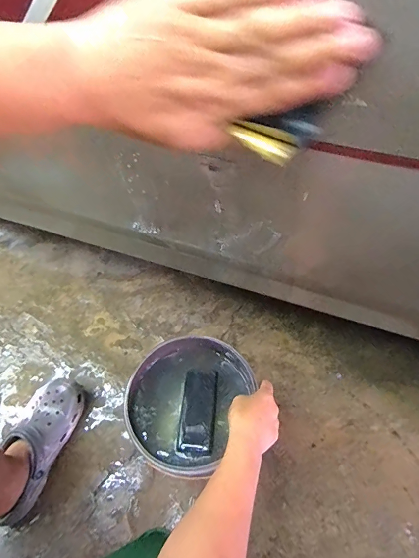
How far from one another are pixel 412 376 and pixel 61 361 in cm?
84.7

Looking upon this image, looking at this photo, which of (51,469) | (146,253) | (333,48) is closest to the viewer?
(333,48)

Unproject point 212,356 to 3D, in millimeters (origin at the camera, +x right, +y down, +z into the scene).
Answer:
(6, 145, 695)

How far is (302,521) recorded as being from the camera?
73.8cm

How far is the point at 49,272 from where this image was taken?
3.622ft

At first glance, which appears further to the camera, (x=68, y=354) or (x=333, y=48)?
(x=68, y=354)

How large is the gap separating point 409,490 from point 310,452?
0.201 meters

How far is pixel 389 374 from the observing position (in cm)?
87.1

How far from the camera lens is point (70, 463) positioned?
32.17 inches

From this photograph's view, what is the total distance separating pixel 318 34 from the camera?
21.8cm

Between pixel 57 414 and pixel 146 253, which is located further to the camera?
pixel 57 414

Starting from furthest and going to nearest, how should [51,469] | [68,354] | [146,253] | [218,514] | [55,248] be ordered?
[55,248]
[68,354]
[51,469]
[146,253]
[218,514]

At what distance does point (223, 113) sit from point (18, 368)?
0.913 m

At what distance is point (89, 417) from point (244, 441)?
0.468 meters

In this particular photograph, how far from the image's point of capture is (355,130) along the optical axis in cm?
26.5

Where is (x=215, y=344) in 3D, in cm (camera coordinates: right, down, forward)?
(1.2, 12.2, 70.0)

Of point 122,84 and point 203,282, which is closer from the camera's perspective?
point 122,84

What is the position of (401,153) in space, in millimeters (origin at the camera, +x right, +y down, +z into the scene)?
(137, -90, 265)

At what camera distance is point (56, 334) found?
98.8 cm

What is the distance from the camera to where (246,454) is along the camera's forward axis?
515 mm

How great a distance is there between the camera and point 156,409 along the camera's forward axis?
2.205 ft

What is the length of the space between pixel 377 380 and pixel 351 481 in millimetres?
228

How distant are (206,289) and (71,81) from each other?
811 millimetres
